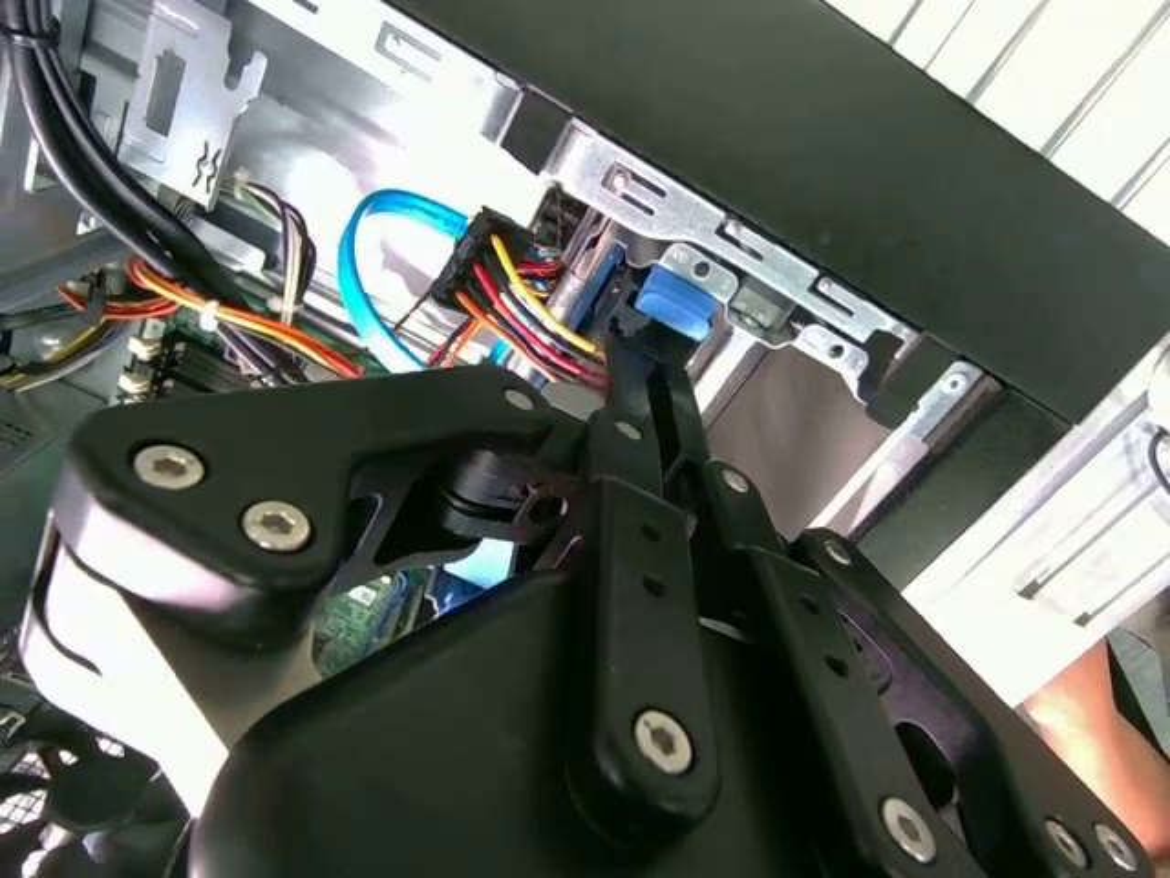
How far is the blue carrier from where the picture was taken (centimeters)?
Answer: 15.6cm
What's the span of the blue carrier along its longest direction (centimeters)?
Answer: 1.7cm
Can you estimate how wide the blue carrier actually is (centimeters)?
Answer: 1.0cm
